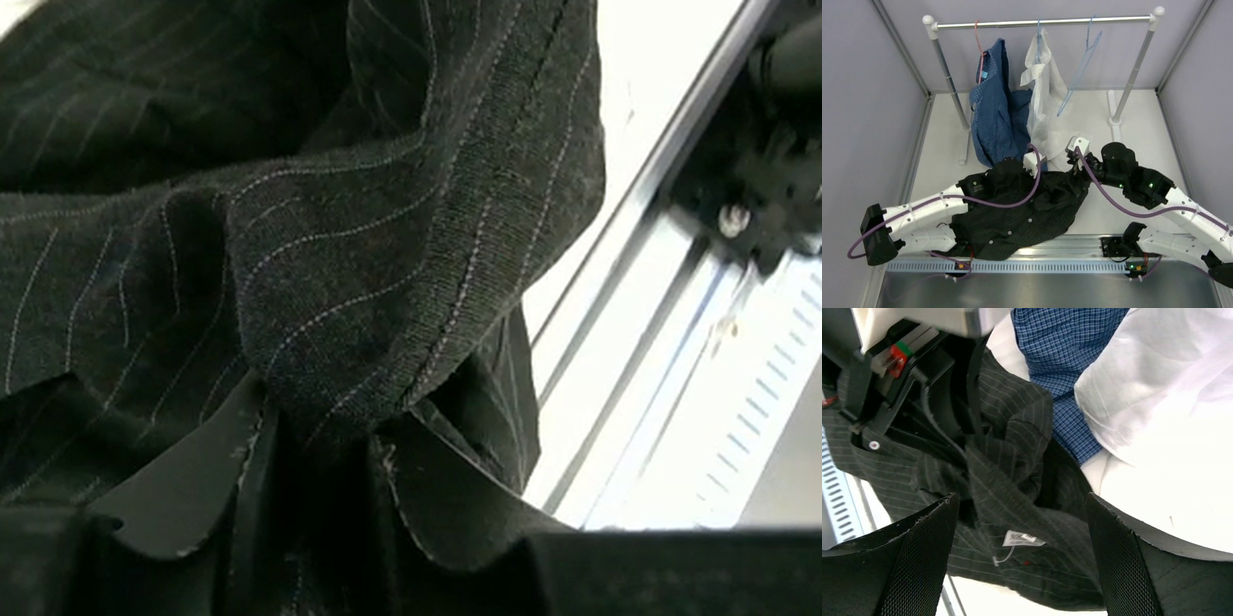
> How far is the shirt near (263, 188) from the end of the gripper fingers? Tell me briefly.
The shirt near (263, 188) lies roughly 1.7 in from the fingertips.
